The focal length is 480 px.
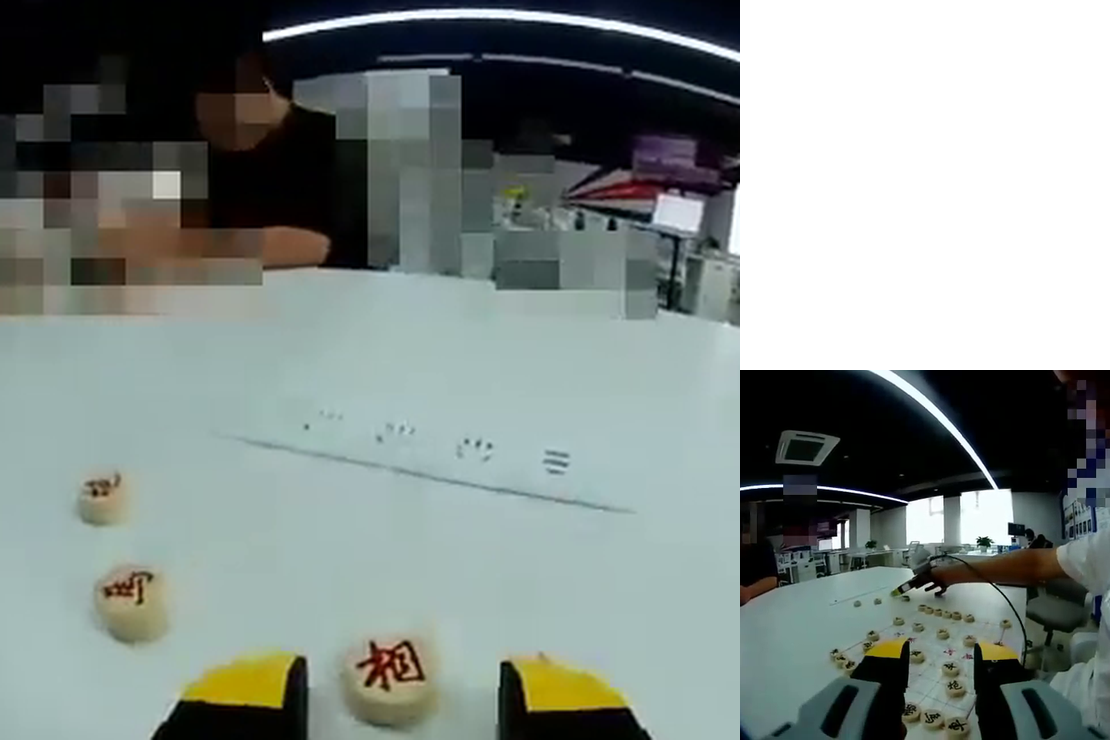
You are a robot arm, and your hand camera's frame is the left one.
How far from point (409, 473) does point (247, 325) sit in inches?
12.34

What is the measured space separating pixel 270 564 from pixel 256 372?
0.675ft

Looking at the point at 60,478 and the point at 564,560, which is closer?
the point at 564,560

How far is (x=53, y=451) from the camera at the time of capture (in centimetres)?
23.7

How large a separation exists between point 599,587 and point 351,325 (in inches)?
14.43

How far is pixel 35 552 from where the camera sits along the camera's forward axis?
0.157 meters

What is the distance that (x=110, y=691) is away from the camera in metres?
0.103

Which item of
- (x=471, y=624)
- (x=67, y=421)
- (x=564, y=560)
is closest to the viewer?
(x=471, y=624)

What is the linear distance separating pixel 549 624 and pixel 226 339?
37.6cm

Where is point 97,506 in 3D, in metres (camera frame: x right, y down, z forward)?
(-0.120, 0.055, 0.179)

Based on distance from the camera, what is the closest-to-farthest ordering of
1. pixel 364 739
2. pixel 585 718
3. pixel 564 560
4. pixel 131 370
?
pixel 585 718 → pixel 364 739 → pixel 564 560 → pixel 131 370

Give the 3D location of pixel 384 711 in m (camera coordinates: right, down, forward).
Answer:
(0.003, 0.086, 0.100)

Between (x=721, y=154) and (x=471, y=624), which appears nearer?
(x=471, y=624)

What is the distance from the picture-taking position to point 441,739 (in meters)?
0.095

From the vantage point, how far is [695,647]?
0.112 metres

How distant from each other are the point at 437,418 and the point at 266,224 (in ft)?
2.487

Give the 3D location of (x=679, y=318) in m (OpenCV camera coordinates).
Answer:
(0.462, -0.092, 0.618)

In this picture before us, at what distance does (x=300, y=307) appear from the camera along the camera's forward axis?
1.851 ft

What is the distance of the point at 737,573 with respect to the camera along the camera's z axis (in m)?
0.140

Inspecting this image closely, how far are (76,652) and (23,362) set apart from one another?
0.408 metres

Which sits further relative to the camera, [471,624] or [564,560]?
[564,560]

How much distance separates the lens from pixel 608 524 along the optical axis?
180 mm

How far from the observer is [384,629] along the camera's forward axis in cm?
13.3
